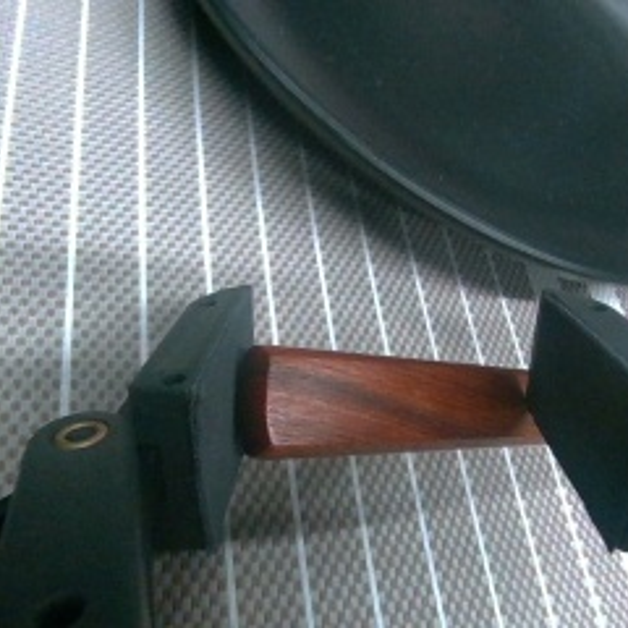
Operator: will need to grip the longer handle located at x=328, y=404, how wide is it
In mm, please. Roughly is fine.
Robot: 15 millimetres.
